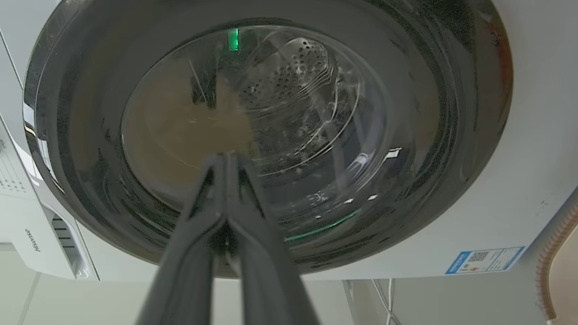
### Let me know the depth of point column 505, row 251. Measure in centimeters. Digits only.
66.8

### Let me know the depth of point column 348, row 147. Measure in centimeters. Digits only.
49.0

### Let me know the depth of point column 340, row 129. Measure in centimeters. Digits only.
47.7

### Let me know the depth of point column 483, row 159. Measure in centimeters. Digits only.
45.4

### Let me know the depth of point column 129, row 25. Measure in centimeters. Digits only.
29.2

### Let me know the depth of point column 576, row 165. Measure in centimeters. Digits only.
55.5

